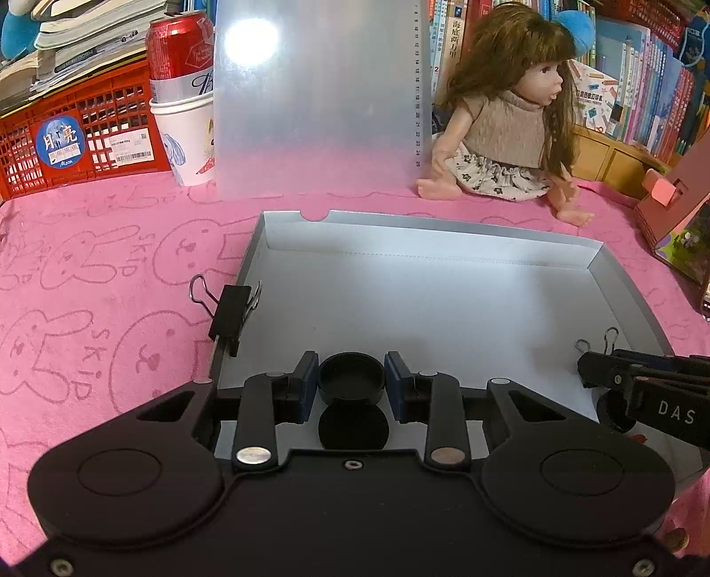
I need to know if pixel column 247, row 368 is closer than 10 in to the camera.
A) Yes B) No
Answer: A
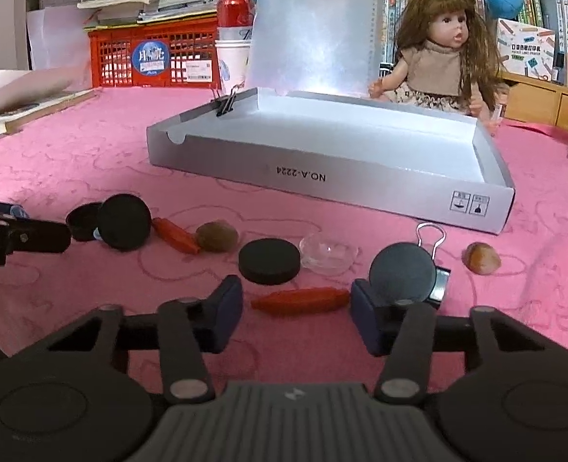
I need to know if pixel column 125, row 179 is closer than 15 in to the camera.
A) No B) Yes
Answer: B
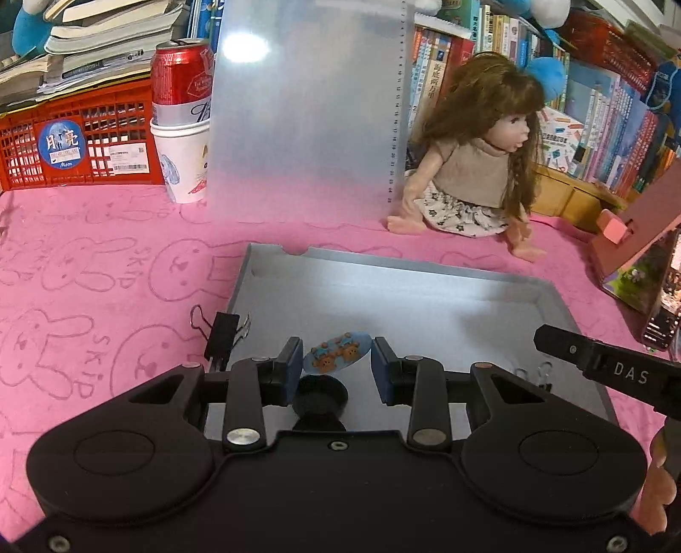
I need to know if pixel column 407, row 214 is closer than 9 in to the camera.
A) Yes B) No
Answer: B
